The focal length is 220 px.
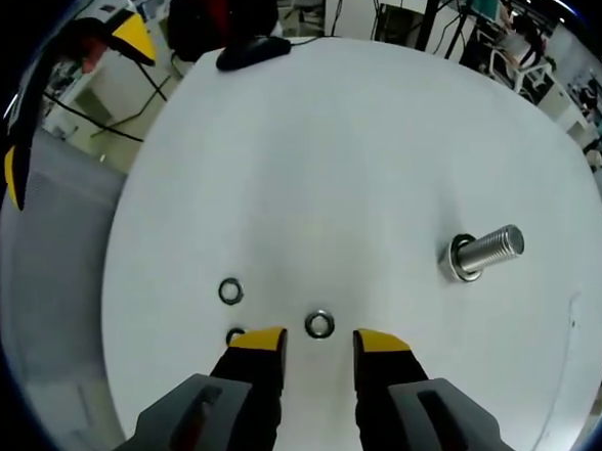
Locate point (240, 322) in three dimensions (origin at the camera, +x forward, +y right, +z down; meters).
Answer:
(0.133, -0.042, 0.065)

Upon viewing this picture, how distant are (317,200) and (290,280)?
0.201ft

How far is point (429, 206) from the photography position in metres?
0.153

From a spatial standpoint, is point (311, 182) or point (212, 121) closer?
point (311, 182)

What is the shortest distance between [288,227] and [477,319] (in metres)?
0.169

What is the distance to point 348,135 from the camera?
18.1 centimetres

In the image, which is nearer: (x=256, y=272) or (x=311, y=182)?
(x=256, y=272)

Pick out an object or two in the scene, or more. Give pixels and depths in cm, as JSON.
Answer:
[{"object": "washers", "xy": [320, 325], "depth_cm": 13.0}]

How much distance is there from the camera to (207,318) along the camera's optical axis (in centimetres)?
13.5

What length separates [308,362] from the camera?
12.1 centimetres

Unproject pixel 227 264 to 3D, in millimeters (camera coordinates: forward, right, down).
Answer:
(147, -52, 27)

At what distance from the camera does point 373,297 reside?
133 millimetres

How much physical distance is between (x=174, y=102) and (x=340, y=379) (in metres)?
0.359

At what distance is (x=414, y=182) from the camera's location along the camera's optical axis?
0.529ft

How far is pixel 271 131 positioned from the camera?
0.188m

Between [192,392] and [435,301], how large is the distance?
0.508ft

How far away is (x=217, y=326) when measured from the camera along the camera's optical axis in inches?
5.22
